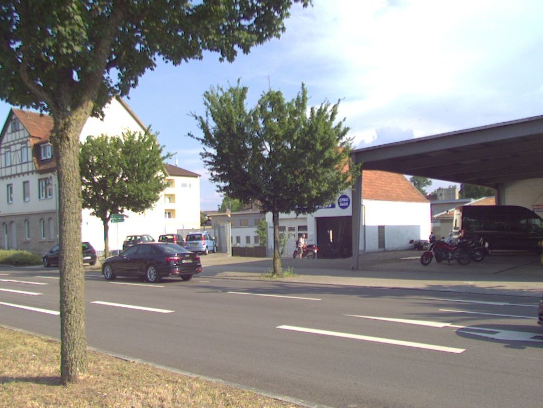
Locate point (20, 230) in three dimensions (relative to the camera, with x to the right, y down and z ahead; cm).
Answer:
(-2010, 210, 3965)

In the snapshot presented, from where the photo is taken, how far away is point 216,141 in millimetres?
21311

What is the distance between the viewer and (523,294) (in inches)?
503

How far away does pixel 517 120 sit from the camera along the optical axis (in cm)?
1686

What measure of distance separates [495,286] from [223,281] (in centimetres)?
930

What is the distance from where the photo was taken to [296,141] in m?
18.8

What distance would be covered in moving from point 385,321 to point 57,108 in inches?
256

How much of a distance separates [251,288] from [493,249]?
16738 mm

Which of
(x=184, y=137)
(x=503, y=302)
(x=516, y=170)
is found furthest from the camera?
(x=516, y=170)

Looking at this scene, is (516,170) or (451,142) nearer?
(451,142)

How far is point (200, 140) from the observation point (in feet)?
65.2

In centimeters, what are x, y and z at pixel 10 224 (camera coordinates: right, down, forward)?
(-2174, 163, 4116)

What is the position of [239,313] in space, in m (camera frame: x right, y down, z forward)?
(-0.66, 2.18, 10.11)

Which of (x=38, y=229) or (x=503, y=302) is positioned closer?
(x=503, y=302)

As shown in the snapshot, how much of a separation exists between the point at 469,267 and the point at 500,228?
7852mm

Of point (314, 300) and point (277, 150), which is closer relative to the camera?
point (314, 300)

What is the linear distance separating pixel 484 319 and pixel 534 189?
29.6 m

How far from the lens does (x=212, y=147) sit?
786 inches

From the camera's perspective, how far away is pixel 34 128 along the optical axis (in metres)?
39.9

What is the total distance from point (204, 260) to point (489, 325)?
35.4ft

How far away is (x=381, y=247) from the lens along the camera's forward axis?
33.7 meters

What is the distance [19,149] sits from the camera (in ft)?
130

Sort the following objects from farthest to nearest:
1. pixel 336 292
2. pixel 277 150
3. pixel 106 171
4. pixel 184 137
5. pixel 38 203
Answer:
pixel 38 203
pixel 106 171
pixel 184 137
pixel 277 150
pixel 336 292
